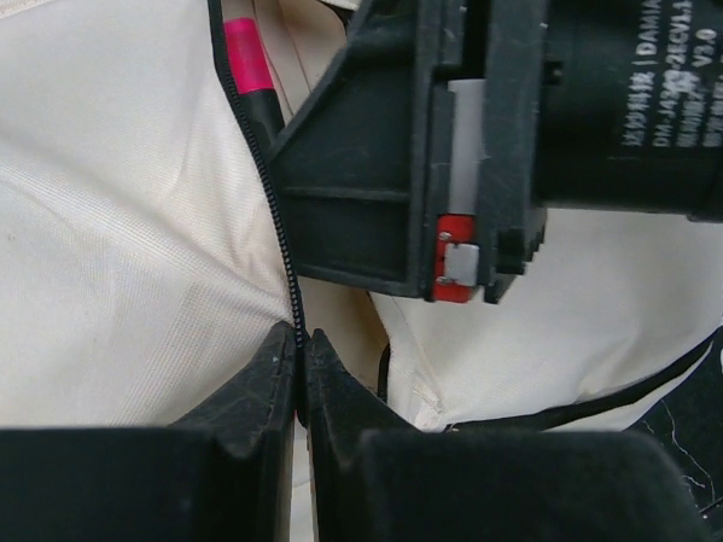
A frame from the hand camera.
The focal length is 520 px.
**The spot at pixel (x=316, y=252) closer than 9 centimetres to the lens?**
no

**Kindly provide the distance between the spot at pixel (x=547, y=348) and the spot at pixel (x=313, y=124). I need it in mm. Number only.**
157

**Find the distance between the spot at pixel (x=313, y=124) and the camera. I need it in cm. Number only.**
14.5

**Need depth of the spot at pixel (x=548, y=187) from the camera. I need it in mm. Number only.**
123

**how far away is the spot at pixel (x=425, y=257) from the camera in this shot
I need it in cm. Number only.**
12.4

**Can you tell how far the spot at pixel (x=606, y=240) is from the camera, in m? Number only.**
0.248

